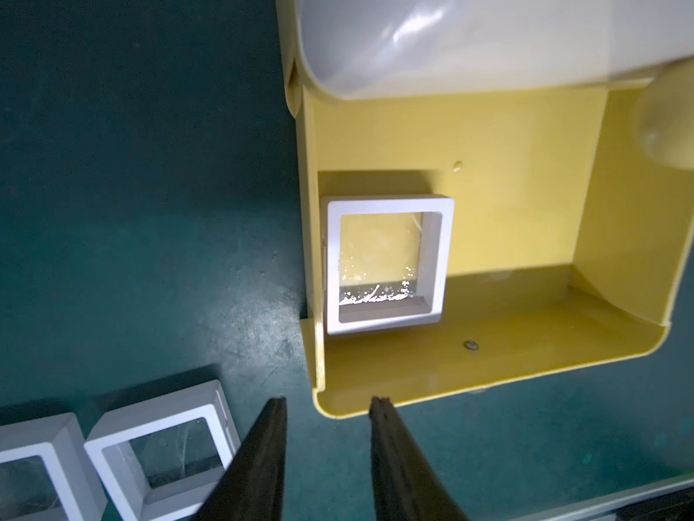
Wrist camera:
Query: Is the spot at (146, 179) at less than 300 millimeters from the camera? Answer yes or no.
Result: yes
Query: What's the distance to the spot at (536, 371) from the camera position?
Result: The spot at (536, 371) is at a depth of 155 millimeters.
Query: The spot at (599, 116): more than 110 millimeters from the lens or not? Answer yes or no.
Result: yes
Query: Judging by depth only, is the spot at (612, 449) nearer to the viewer than the spot at (135, 487)? Answer yes or no.
Result: no
Query: Say the depth of the spot at (136, 125).
Result: From where the picture was taken, the spot at (136, 125) is about 132 millimeters away.
Query: How distant is the spot at (536, 371) from the spot at (135, 487)?
Result: Measured point to point, the spot at (135, 487) and the spot at (536, 371) are 236 millimeters apart.
